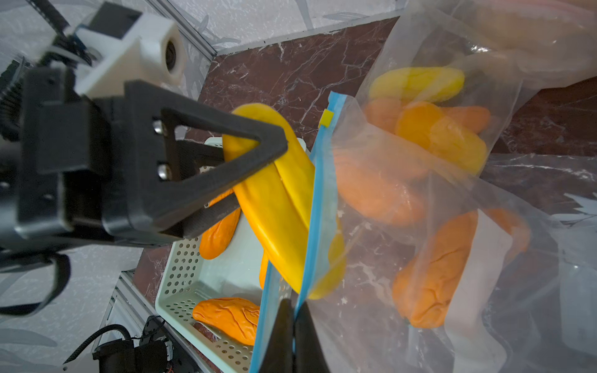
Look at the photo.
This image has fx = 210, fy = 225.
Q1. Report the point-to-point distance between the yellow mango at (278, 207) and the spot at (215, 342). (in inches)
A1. Approximately 13.0 in

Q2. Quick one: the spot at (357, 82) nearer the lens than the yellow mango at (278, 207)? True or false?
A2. False

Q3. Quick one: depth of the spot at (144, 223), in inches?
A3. Approximately 3.6 in

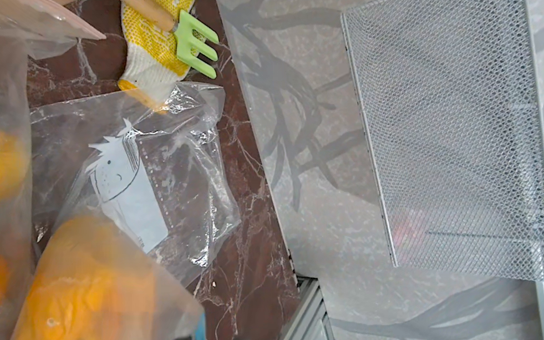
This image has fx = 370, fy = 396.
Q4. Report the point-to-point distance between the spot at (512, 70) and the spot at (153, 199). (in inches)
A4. Approximately 18.2 in

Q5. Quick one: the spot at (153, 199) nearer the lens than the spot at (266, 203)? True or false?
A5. True

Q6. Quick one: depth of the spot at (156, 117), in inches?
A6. Approximately 17.3 in

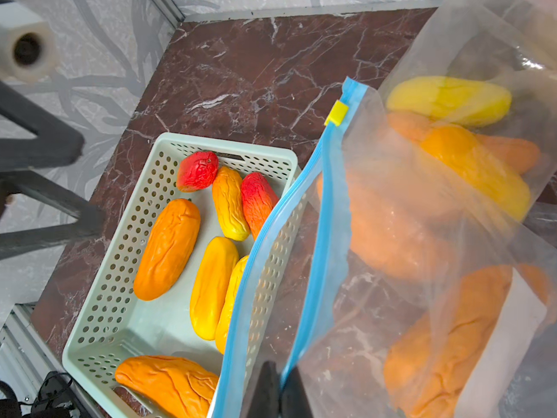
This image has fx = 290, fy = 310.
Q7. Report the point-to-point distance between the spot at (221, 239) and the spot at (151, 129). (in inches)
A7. Approximately 13.8 in

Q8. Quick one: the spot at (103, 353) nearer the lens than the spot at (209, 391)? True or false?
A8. False

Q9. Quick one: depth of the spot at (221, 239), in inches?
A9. Approximately 15.4 in

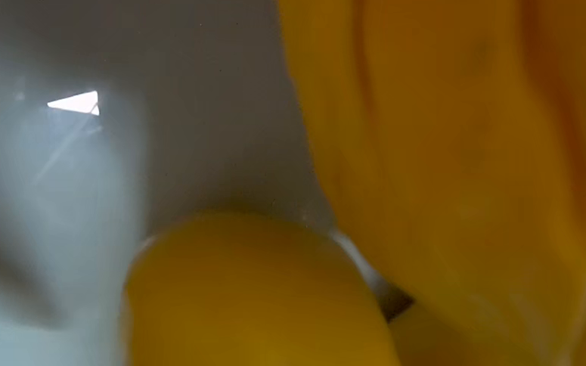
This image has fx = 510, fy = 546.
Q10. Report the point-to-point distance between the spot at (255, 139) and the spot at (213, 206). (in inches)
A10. Approximately 0.6 in

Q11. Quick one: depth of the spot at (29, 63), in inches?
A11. Approximately 2.6 in

